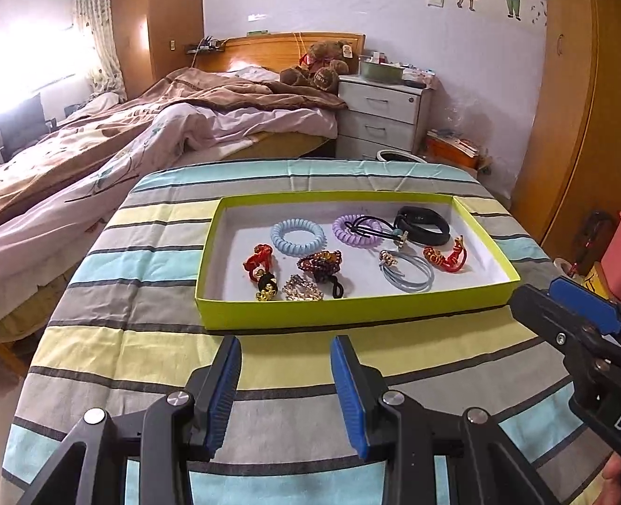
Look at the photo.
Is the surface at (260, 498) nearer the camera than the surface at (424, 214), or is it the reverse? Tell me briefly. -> The surface at (260, 498) is nearer.
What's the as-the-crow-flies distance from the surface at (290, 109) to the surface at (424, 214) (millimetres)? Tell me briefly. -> Looks like 985 mm.
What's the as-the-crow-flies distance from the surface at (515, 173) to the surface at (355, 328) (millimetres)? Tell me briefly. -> About 1718 mm apart.
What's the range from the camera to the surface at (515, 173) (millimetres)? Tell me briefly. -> I'd say 1338 mm.
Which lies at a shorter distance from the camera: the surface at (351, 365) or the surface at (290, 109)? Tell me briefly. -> The surface at (351, 365) is in front.
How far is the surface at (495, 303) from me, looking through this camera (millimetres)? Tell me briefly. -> It's 227 mm away.
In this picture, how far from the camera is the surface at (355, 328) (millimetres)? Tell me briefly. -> Its depth is about 212 mm.
